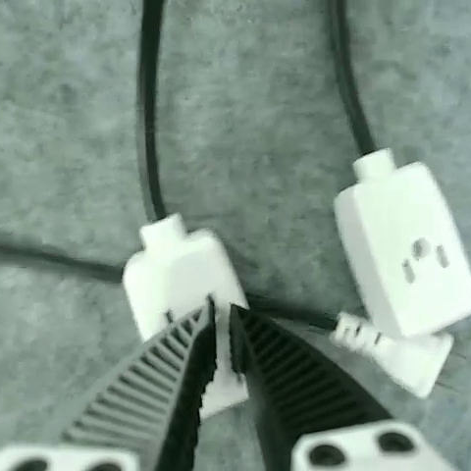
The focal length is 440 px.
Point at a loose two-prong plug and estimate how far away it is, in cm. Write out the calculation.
Location: (398, 351)
Edges: (339, 320), (440, 368)
Size in pixels = sqrt((440 - 339)^2 + (368 - 320)^2) = 112 px
True size: about 3.8 cm
Depth = focal length * true size / size in pixels = 440 * 3.8 / 112 = 14.9 cm
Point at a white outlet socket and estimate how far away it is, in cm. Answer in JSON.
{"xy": [182, 283], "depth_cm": 12.7}
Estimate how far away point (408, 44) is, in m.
0.148
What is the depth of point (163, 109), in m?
0.134
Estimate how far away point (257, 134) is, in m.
0.141
